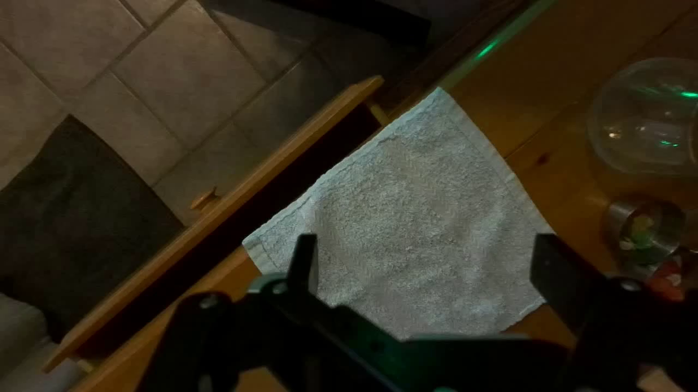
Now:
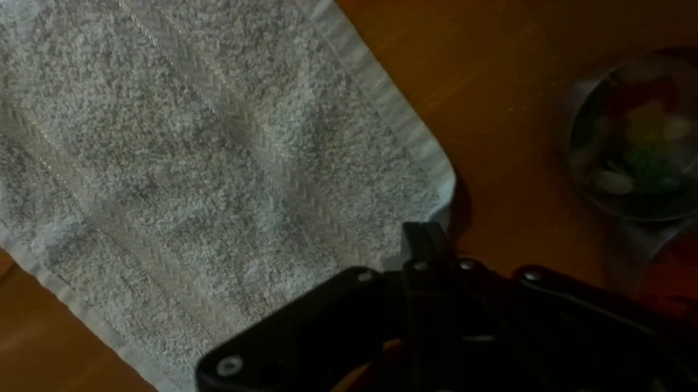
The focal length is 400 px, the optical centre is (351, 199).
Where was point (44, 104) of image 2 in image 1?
[351, 226]
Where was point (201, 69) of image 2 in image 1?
[445, 205]
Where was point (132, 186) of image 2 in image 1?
[397, 266]
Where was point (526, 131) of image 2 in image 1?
[592, 225]
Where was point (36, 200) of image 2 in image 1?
[333, 280]
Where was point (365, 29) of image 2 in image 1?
[526, 184]
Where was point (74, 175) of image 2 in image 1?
[359, 264]
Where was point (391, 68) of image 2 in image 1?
[536, 200]
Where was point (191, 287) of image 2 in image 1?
[417, 319]
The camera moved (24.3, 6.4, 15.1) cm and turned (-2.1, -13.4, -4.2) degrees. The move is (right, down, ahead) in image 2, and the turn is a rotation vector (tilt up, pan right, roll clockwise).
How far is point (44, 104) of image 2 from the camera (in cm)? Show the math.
In image 1: (351, 226)
Lens distortion: small
Without the rotation = (351, 226) rotated by (2.1, 13.4, 4.2) degrees = (445, 215)
Disparity in x = 445 - 44 = 401 px
Pixels from centre = 445 - 351 = 94 px
Depth = (focal length * move right - pixels from centre * move ahead) / disparity = (400 * 24.3 - 94 * 15.1) / 401 = (9720 - 1419.4) / 401 = 8300.6 / 401 = 20.7 cm
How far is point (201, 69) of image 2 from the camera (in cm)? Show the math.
In image 1: (445, 205)
Lens distortion: small
Without the rotation = (445, 205) rotated by (2.1, 13.4, 4.2) degrees = (551, 201)
Disparity in x = 551 - 201 = 350 px
Pixels from centre = 551 - 351 = 200 px
Depth = (focal length * move right - pixels from centre * move ahead) / disparity = (400 * 24.3 - 200 * 15.1) / 350 = (9720 - 3020) / 350 = 6700 / 350 = 19.1 cm
